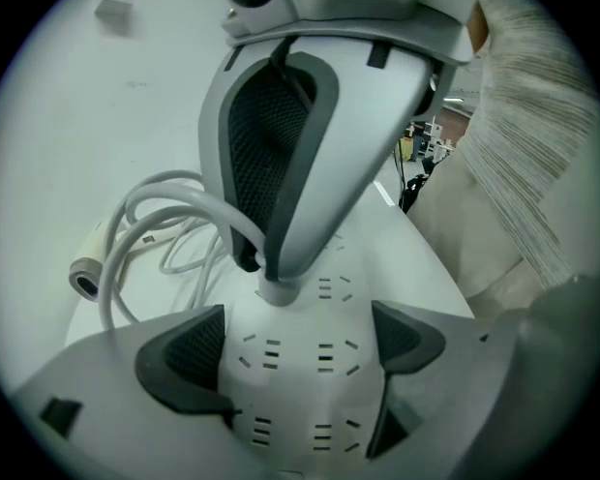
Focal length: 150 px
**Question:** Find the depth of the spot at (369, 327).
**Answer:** Approx. 2.4in.

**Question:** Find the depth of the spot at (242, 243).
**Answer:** Approx. 2.7in.

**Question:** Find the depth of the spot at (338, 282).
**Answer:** Approx. 3.1in.

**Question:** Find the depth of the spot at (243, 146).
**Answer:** Approx. 2.6in.

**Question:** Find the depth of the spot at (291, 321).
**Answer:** Approx. 2.5in.

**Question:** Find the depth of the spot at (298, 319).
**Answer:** Approx. 2.6in.

